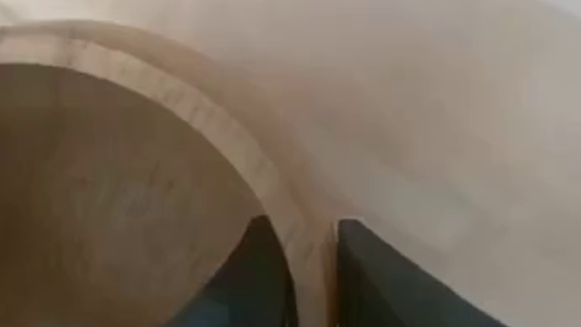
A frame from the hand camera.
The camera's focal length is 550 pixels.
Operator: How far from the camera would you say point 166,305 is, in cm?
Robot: I'd estimate 13.1cm.
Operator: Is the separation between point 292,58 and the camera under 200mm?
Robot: Yep.
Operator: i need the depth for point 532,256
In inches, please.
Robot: 5.1in from the camera.
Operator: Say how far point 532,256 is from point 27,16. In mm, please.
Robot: That's roughly 144mm.
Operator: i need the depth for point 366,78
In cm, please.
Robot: Its depth is about 13.2cm.
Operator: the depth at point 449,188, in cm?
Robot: Depth: 13.2cm.
